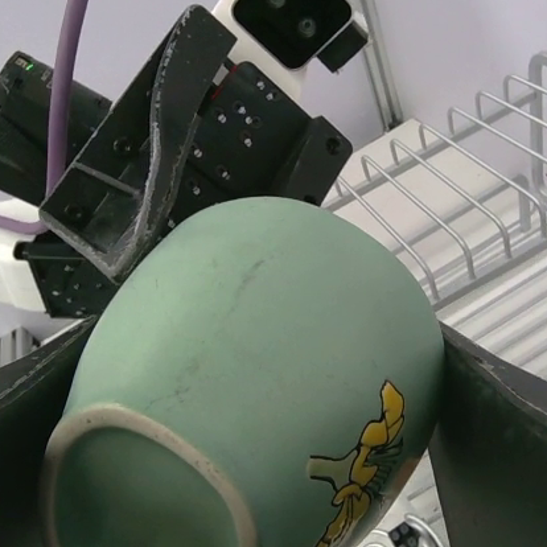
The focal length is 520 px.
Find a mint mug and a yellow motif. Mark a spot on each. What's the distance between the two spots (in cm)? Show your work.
Mint mug: at (245, 426), depth ≈ 8.2 cm
Yellow motif: at (356, 477), depth ≈ 9.1 cm
Gap in the image plane ≈ 2.2 cm
Depth gap = 9.1 − 8.2 = 0.9 cm
Distance = √(gap in the image plane² + depth gap²) = √(2.2² + 0.9²) = 2.4 cm
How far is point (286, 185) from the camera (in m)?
0.209
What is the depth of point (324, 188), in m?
0.217
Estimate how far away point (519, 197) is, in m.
0.595
